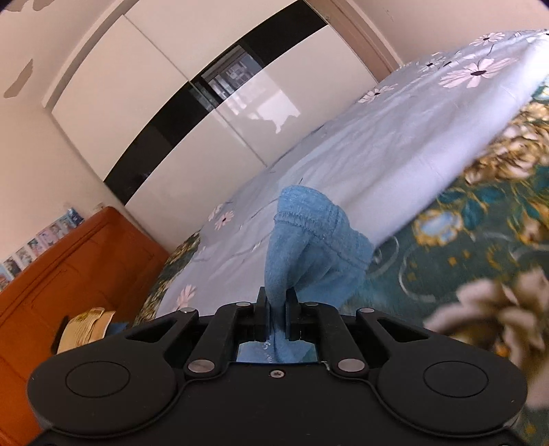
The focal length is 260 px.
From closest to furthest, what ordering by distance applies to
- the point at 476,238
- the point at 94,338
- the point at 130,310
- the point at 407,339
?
the point at 407,339 → the point at 476,238 → the point at 94,338 → the point at 130,310

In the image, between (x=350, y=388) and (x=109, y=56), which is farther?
(x=109, y=56)

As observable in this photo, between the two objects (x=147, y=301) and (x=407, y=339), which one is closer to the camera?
(x=407, y=339)

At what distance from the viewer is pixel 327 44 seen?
1415 mm

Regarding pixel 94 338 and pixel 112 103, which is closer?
pixel 94 338

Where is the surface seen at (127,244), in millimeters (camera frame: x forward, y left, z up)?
(1439, 980, -99)

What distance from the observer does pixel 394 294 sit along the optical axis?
0.28 meters

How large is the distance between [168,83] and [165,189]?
79.2 cm

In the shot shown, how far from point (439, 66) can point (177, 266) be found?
60.85 inches

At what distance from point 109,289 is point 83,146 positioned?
1.36 m

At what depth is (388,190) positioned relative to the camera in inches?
13.89

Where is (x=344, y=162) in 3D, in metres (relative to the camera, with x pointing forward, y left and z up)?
(0.574, -0.153, 0.156)

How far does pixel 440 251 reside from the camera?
0.878ft

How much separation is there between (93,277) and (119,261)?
24.5 centimetres

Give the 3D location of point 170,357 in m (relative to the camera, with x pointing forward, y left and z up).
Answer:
(0.061, 0.031, -0.037)

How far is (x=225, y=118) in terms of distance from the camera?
1.62m

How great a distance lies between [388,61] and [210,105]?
254.5cm

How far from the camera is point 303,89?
1557 millimetres

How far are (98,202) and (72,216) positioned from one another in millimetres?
340

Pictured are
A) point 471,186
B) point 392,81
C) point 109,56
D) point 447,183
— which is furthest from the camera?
point 109,56

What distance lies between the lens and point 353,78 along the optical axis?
1.52m

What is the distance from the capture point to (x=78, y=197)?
1441mm

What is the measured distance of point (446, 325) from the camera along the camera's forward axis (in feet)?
0.65
